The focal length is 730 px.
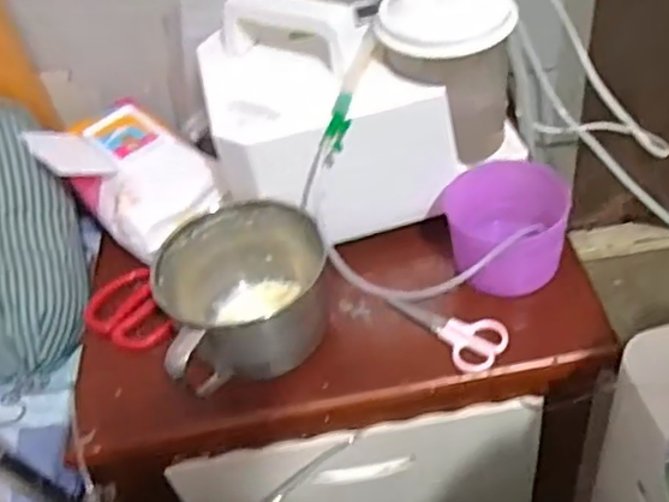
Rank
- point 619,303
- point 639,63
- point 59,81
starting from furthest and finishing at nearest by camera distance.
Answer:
point 619,303, point 639,63, point 59,81

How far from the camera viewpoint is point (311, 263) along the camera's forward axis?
2.131 ft

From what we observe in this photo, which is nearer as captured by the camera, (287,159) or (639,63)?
(287,159)

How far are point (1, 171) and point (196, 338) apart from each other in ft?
1.034

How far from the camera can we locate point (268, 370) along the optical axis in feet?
2.034

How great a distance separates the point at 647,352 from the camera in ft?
1.841

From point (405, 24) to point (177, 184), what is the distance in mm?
267

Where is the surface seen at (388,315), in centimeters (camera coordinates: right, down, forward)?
(4.9, 5.8, 66.7)

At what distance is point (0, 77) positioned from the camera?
2.608ft

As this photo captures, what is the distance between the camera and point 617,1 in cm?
101.7

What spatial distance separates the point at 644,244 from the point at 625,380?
2.228 ft

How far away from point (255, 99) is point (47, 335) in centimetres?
30.6

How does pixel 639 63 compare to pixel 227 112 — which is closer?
pixel 227 112

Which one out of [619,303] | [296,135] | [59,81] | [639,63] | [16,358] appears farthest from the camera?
[619,303]

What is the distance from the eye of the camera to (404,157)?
0.650 meters

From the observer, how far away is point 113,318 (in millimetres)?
706

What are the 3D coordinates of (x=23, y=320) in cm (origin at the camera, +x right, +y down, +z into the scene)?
(-29.1, 6.5, 71.2)

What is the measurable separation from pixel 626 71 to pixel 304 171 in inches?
26.14

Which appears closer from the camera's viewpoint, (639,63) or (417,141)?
(417,141)

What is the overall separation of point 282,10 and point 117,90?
288 mm

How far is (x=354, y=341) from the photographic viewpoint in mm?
658

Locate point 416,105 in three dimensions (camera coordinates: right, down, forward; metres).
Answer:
(0.070, -0.124, 0.620)

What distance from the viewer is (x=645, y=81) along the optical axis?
106.7cm
